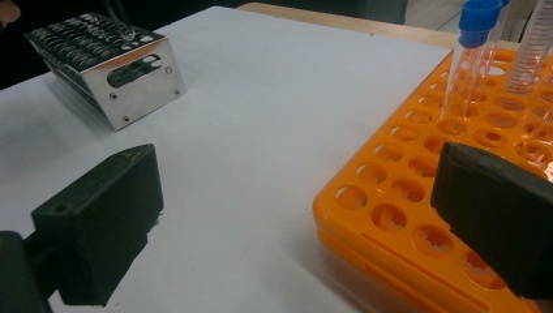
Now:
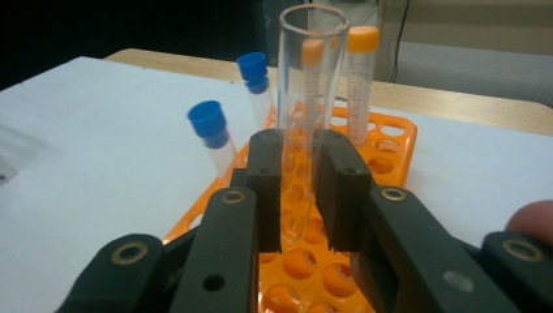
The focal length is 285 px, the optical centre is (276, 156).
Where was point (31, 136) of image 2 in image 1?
[189, 65]
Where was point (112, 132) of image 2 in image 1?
[260, 67]
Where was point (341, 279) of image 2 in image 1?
out of view
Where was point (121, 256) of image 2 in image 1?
on the gripper
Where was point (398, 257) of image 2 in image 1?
on the gripper
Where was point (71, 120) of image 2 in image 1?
[219, 55]
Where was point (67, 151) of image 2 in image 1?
[223, 79]
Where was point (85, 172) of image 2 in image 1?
[243, 96]
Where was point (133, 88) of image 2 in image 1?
[270, 33]
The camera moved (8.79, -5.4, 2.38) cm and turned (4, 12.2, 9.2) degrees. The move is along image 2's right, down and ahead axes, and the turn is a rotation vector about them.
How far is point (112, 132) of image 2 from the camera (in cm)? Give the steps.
Match in image 1: (260, 67)
Lens distortion: small
Corrected for the turn = (260, 67) rotated by (-4, -12.2, -9.2) degrees = (186, 94)
Disparity in x = 186 - 112 = 74 px
Pixels from centre = 186 - 276 = -90 px
Depth = (focal length * move right - pixels from centre * move ahead) / disparity = (285 * 8.79 - (-90) * 2.38) / 74 = (2505.15 - (-214.2)) / 74 = 2719.35 / 74 = 36.7 cm
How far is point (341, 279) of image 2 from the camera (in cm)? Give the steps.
Match in image 1: out of view, so can't triangulate
Depth by eye: about 14.4 cm
